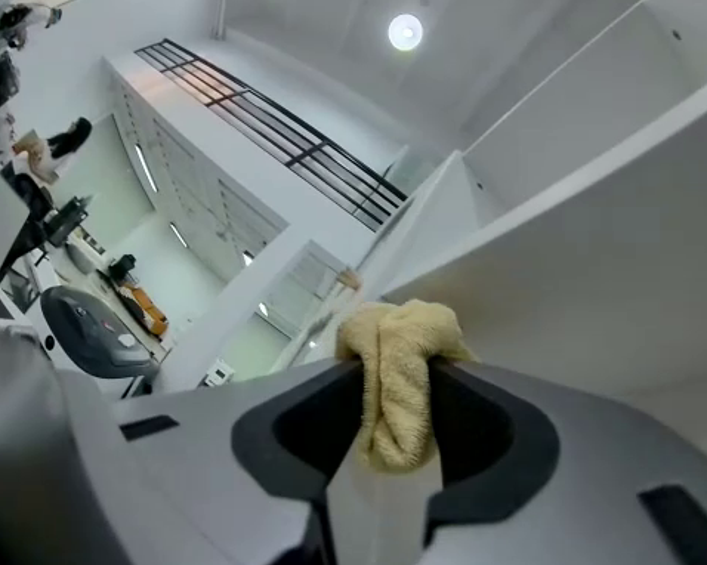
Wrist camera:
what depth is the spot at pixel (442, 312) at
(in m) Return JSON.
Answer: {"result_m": 0.104}
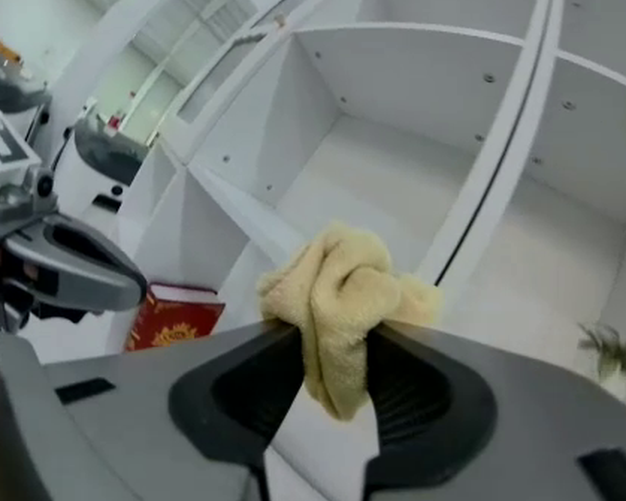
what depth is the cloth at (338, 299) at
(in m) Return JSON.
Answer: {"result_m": 0.104}
